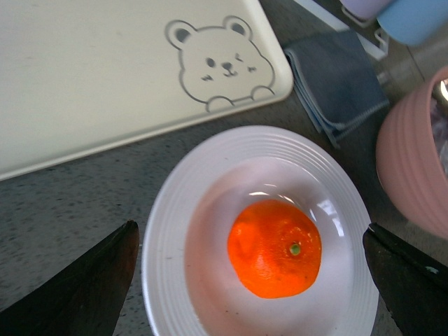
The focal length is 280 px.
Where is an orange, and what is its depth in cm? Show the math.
Pixel: (274, 245)
Opposite edges: (274, 199), (274, 297)
Apparent span = 297 - 199 = 98 px
Real span ≈ 7.1 cm
Distance from the camera = focal length × real span / apparent span = 280 × 7.1 / 98 = 20.3 cm
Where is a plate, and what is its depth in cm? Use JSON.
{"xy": [194, 295], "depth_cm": 19.9}
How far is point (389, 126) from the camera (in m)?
0.305
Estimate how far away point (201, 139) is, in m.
0.263
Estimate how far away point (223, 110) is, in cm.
27.9
